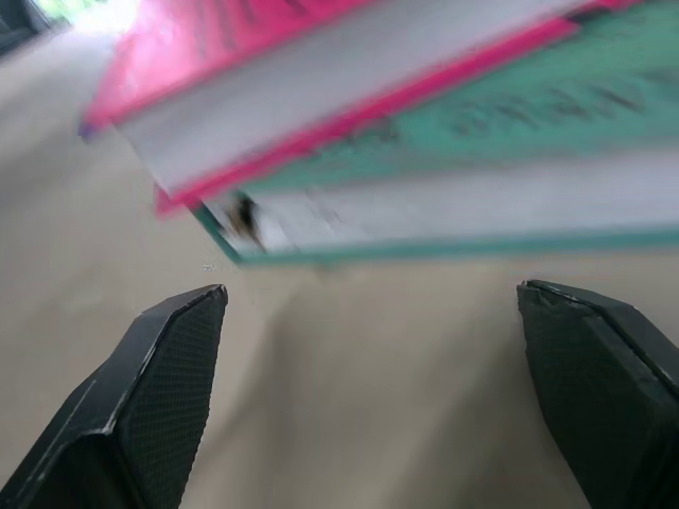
Estimate how far from the lens pixel column 609, row 170 is. [centimeters]
9 cm
Estimate how far from the lens pixel column 175, row 156 is. [centimeters]
11 cm
Estimate how far from the lens pixel column 237, row 155 is. [centimeters]
11 cm
Estimate how far from the lens pixel column 505, row 129 is. [centimeters]
9 cm
Estimate how far from the lens pixel column 574, row 302 is. [centimeters]
8 cm
Estimate how far from the lens pixel column 578, row 366 is. [centimeters]
7 cm
